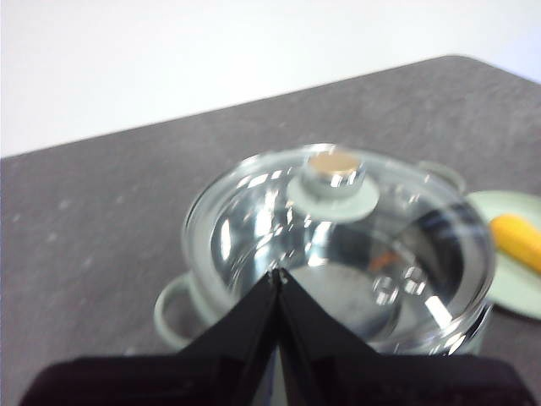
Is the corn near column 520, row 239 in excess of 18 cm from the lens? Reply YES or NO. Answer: YES.
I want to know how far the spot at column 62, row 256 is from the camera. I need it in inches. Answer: 19.4 in.
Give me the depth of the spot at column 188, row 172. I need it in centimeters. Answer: 62.9 cm.
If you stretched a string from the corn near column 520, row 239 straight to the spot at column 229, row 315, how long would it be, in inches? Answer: 17.5 in.
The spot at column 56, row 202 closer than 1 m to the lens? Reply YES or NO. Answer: YES.
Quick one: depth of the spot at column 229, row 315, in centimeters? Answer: 9.6 cm.
